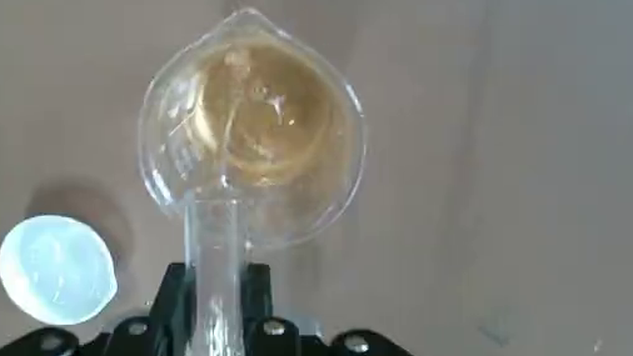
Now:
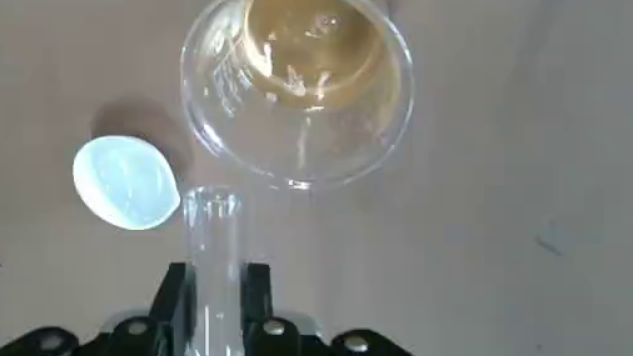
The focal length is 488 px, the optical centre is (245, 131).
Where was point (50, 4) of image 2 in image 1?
out of view
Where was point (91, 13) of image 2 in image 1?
[38, 88]
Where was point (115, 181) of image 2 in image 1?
[45, 268]
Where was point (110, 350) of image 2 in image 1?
on the gripper
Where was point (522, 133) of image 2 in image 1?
[459, 214]
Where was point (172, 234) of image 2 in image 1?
hidden
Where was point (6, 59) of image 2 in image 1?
out of view
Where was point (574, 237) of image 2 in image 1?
[517, 323]
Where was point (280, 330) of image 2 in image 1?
on the gripper
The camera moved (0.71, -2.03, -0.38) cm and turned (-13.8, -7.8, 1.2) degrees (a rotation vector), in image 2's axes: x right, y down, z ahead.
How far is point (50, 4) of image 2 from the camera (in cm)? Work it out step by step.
Same point in image 1: out of view, so can't triangulate
Estimated depth ≈ 27.1 cm
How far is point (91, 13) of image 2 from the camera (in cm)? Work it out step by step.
Same point in image 1: (38, 88)
Lens distortion: small
With the camera's turn undone = (38, 88) rotated by (13.8, 7.8, -1.2) degrees = (103, -27)
Parallax in y = -27 - 13 = -40 px
Pixels from centre = -27 - 131 = -158 px
Depth = (focal length * move down - pixels from centre * move ahead) / parallax = (488 * (-2.03) - (-158) * (-0.38)) / (-40) = (-990.64 - 60.04) / (-40) = -1050.68 / (-40) = 26.3 cm
